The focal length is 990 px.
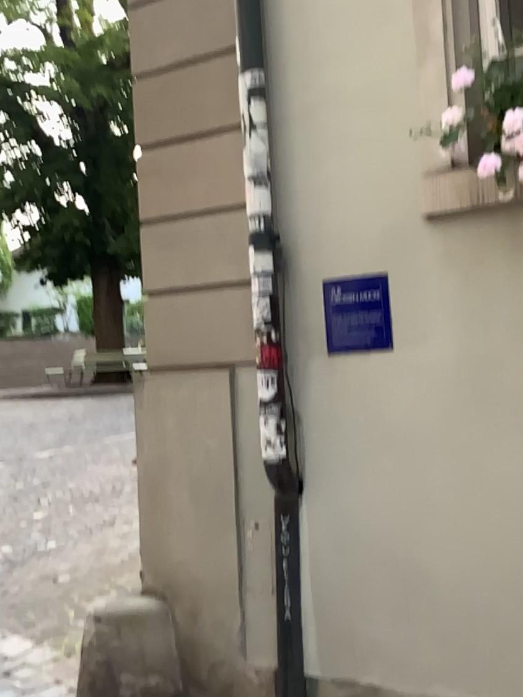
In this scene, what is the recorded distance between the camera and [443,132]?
3.43 meters

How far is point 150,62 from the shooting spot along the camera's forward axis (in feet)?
13.7

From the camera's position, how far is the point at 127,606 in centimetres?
419

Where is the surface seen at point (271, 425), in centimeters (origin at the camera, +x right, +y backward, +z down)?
(4, -371, 28)

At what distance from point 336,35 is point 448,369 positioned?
1322 mm

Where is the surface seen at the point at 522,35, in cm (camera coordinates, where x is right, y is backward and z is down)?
(93, -350, -112)

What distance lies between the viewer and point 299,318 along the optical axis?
376 centimetres

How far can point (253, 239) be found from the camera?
150 inches

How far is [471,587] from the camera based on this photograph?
338 centimetres

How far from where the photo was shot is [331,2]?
3.68 metres

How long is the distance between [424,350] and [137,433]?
1.36m

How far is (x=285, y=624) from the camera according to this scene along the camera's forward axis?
3.79 m

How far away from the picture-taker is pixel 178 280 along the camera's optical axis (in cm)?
410

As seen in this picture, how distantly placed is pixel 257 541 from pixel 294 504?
0.88 feet

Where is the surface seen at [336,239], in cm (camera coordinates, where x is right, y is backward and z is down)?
(28, -368, -41)
